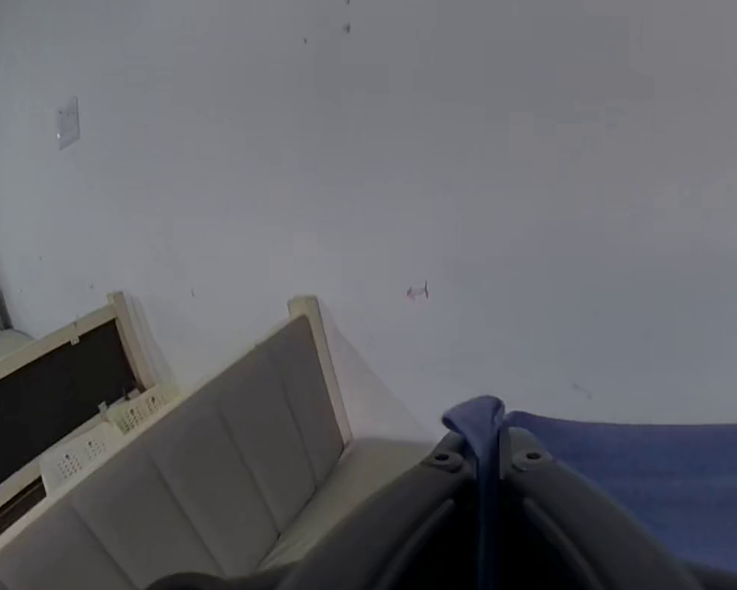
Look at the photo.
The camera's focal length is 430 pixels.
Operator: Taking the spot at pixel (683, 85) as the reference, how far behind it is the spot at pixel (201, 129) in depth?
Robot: About 501 millimetres.
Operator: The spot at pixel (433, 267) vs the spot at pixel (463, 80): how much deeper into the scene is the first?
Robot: About 160 millimetres.
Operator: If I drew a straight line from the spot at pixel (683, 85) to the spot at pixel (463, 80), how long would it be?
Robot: About 379 millimetres.
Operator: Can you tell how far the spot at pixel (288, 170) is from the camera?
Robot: About 904 millimetres.
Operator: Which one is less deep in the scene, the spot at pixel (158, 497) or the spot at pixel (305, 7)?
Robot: The spot at pixel (158, 497).
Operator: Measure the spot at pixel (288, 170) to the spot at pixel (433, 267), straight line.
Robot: About 379 millimetres.
